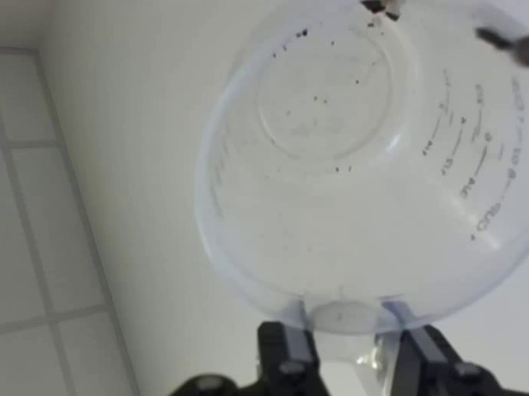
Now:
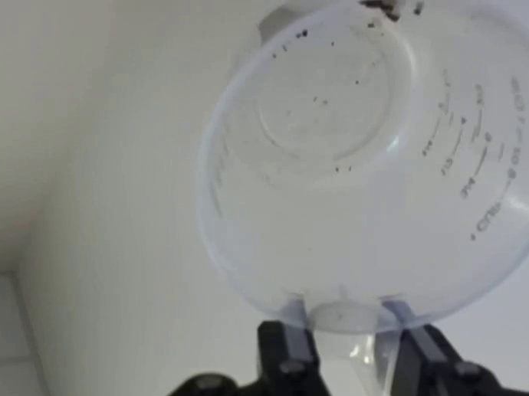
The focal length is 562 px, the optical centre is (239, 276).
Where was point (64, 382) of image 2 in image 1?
[91, 173]
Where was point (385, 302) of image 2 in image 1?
moved
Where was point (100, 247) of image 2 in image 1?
[132, 37]
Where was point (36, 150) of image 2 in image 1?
out of view
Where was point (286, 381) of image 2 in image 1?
on the gripper
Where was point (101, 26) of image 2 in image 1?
out of view
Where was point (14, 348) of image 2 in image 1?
[41, 134]
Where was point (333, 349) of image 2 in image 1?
moved
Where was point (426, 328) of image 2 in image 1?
on the gripper
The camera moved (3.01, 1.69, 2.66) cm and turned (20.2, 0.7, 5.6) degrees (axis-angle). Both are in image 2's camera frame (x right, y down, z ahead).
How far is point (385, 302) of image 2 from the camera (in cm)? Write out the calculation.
In image 1: it moved, so can't triangulate
Estimated depth ≈ 16.2 cm
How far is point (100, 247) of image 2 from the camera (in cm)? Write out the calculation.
In image 1: (132, 37)
Lens distortion: small
With the camera's turn undone = (132, 37) rotated by (-20.2, -0.7, -5.6) degrees = (121, 258)
Disparity in x = 121 - 100 = 21 px
Pixels from centre = 121 - 239 = -118 px
Depth = (focal length * move right - pixels from centre * move ahead) / disparity = (562 * 3.01 - (-118) * 2.66) / 21 = (1691.62 - (-313.88)) / 21 = 2005.5 / 21 = 95.5 cm
